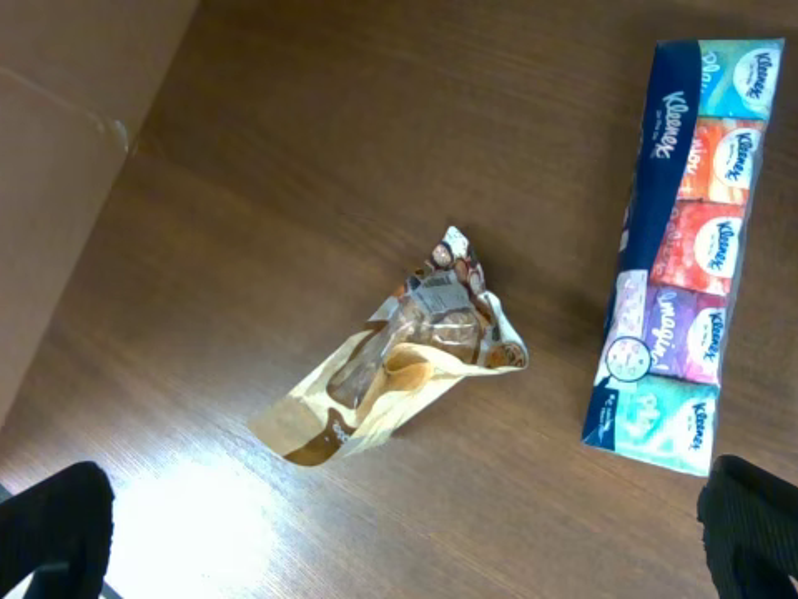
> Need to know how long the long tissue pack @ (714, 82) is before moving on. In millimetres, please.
263
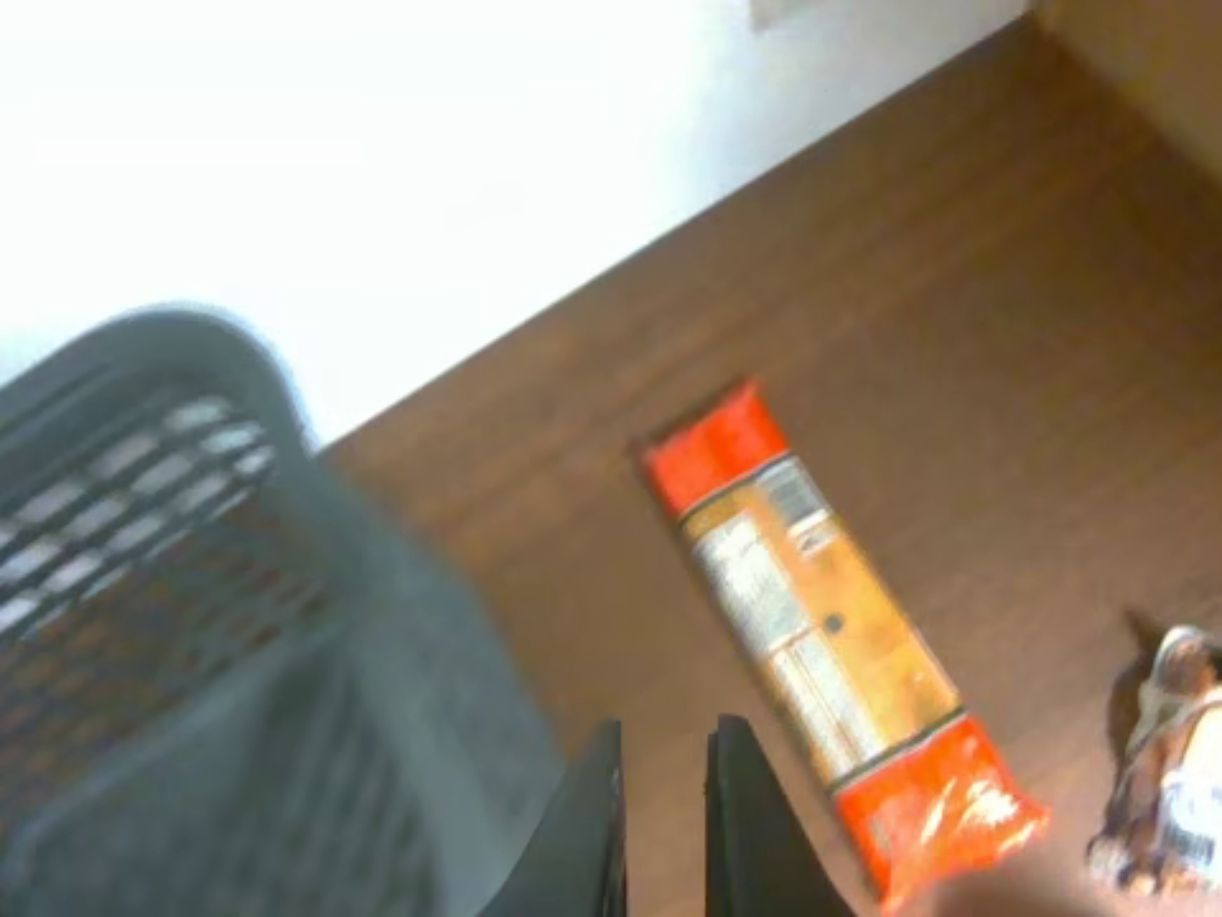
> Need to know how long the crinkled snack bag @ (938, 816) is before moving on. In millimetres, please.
300
